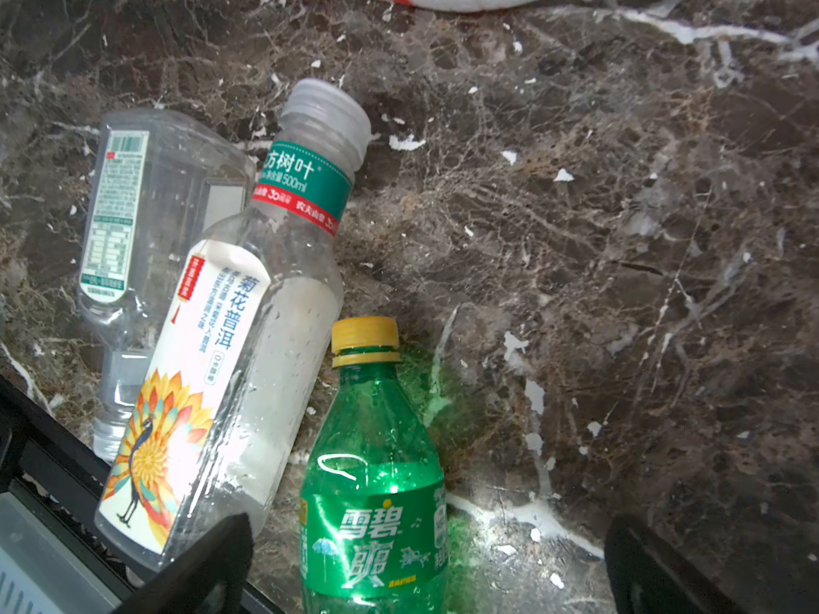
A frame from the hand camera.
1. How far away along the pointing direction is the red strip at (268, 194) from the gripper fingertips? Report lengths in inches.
4.2 inches.
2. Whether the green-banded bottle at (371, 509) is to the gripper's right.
No.
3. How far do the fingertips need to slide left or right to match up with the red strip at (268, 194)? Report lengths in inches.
2.7 inches to the left.
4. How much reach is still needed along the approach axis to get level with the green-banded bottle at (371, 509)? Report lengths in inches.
1.0 inches.
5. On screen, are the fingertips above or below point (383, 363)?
Below.
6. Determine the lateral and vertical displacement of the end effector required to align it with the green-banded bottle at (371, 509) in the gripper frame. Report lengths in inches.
0.7 inches to the left; 0.8 inches down.
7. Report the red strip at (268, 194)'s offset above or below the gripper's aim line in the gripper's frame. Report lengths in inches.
2.6 inches up.
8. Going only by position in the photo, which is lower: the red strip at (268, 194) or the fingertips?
The fingertips.
